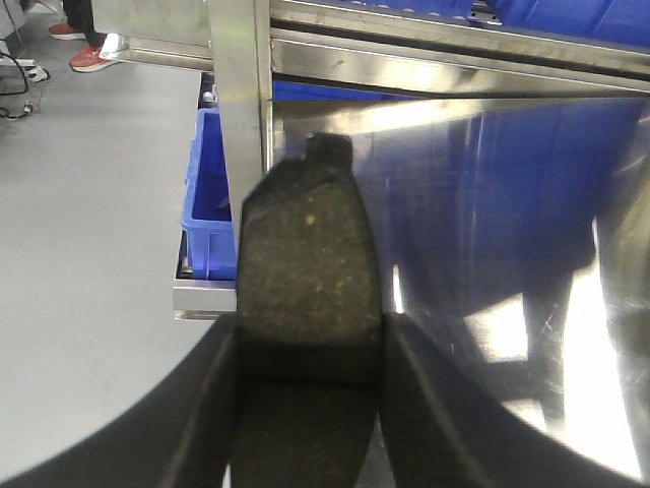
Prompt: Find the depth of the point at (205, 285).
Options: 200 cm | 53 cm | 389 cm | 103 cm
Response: 103 cm

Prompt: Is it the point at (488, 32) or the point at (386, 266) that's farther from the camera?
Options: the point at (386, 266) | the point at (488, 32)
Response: the point at (488, 32)

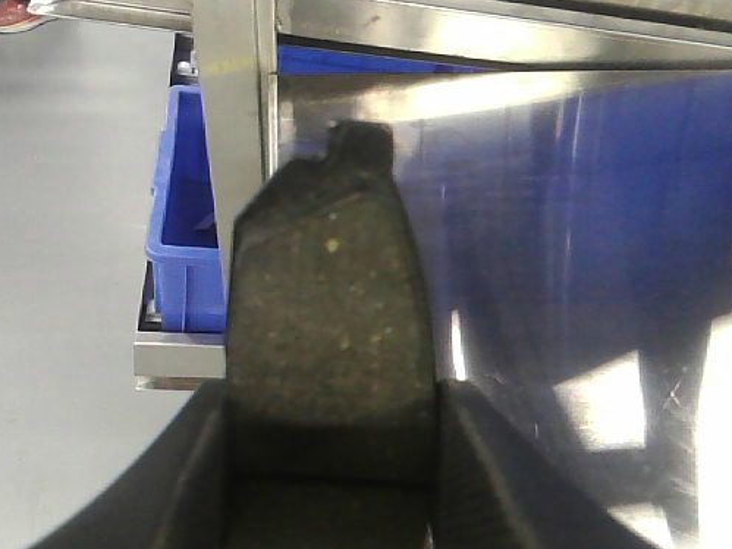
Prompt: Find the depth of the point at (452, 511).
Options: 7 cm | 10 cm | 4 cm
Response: 10 cm

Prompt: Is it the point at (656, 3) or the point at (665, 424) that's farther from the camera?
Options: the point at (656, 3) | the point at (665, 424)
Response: the point at (656, 3)

